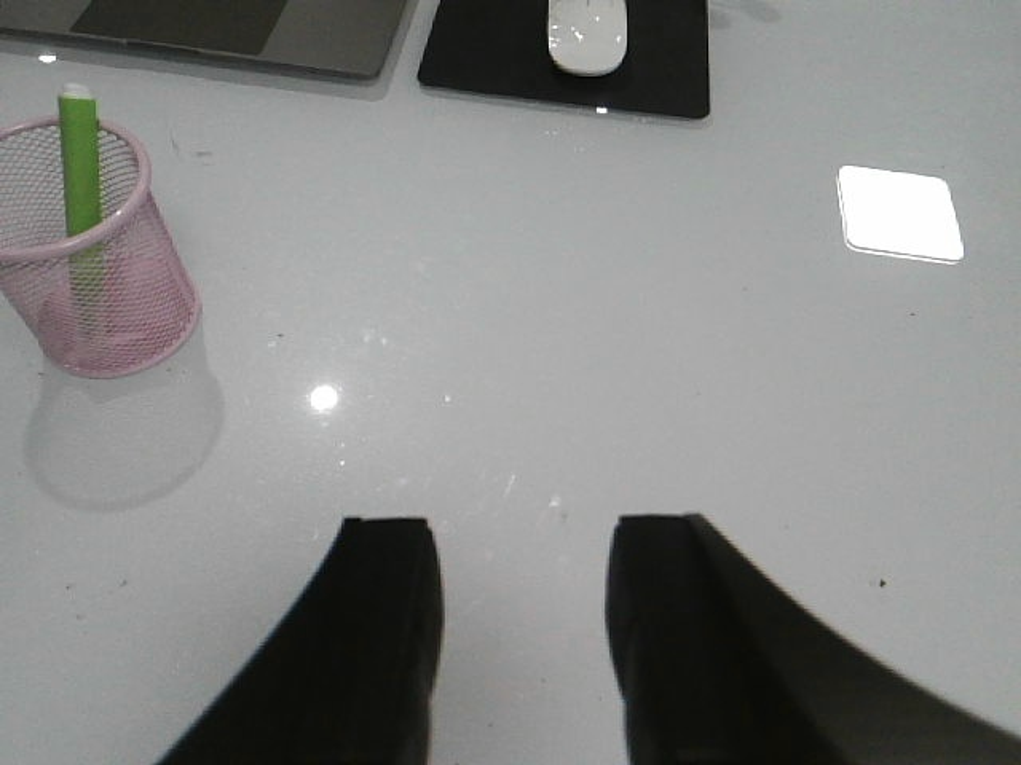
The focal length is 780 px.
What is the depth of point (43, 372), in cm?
40.9
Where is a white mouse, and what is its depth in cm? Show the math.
Pixel: (586, 31)
Endpoints: (547, 38), (626, 38)
Apparent size = 626 - 547 = 79 px
Physical size: about 5.6 cm
Depth = focal length * physical size / apparent size = 780 * 5.6 / 79 = 55.3 cm
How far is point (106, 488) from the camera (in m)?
0.38
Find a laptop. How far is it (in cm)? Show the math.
Pixel: (342, 39)
Endpoints: (43, 39), (391, 39)
Apparent size = 391 - 43 = 348 px
Physical size: about 24.5 cm
Depth = focal length * physical size / apparent size = 780 * 24.5 / 348 = 54.9 cm
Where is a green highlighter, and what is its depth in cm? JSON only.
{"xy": [75, 104], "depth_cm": 35.5}
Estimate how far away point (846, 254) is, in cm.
48.9
